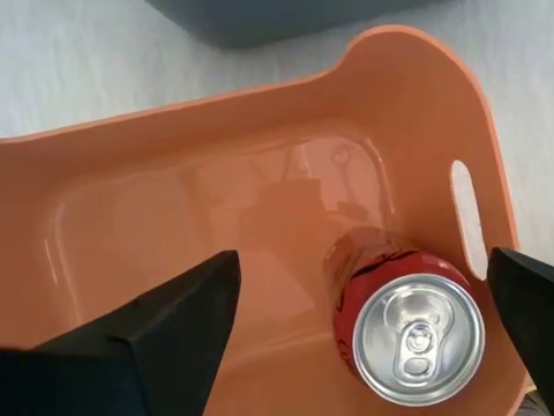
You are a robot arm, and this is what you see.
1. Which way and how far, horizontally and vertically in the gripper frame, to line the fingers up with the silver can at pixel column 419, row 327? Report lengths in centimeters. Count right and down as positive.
2.5, 4.4
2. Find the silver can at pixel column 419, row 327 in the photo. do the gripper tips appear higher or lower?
higher
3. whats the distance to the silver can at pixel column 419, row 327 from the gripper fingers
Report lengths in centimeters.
6.0
